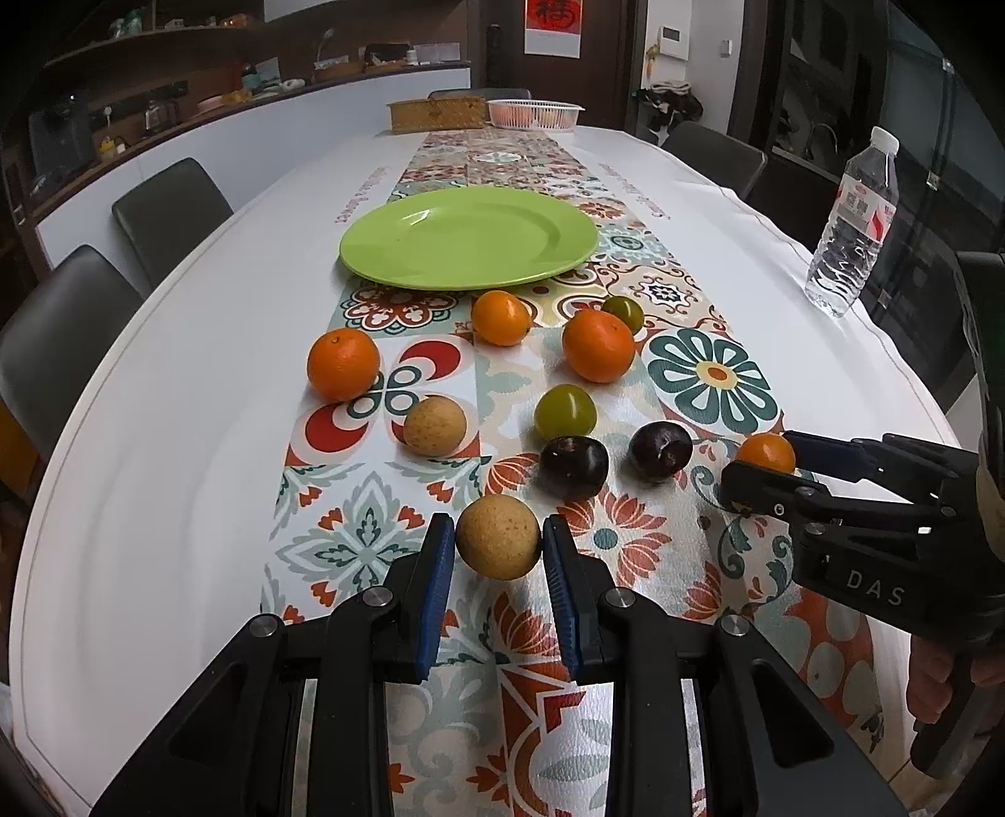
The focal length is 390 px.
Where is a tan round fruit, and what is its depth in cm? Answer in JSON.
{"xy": [497, 528], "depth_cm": 11.3}
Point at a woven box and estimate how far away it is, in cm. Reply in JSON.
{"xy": [451, 112], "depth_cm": 74.4}
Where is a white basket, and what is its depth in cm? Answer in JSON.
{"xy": [514, 114], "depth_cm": 74.7}
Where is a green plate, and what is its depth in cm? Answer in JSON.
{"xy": [483, 236], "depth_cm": 30.5}
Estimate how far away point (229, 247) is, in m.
0.35
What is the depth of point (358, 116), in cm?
132.6
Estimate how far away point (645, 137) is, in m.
1.61
